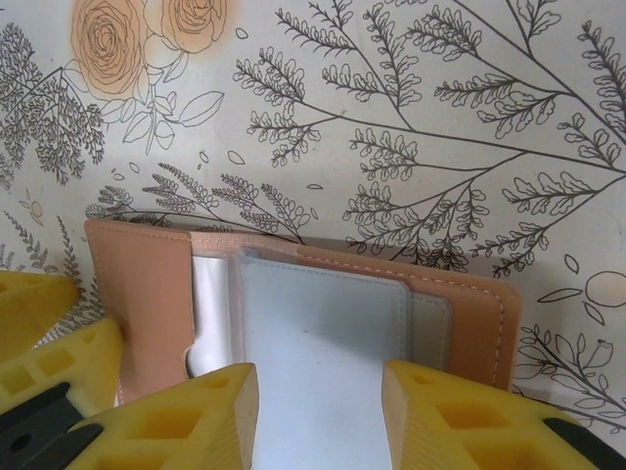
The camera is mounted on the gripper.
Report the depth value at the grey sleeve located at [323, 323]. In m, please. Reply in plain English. The estimated depth of the grey sleeve located at [323, 323] from the camera is 0.115 m.
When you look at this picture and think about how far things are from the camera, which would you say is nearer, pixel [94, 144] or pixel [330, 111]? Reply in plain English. Out of pixel [94, 144] and pixel [330, 111], closest to the camera is pixel [330, 111].
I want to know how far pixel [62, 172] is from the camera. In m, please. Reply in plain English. The range from the camera to pixel [62, 172] is 0.164 m.
